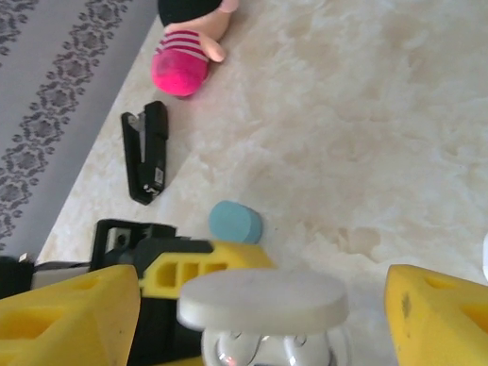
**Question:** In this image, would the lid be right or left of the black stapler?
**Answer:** right

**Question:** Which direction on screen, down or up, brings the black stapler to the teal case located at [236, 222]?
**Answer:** down

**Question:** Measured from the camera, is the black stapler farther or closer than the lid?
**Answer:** farther

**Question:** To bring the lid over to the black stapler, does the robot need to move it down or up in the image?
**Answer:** up

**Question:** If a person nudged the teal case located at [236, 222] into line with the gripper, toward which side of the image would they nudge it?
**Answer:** right

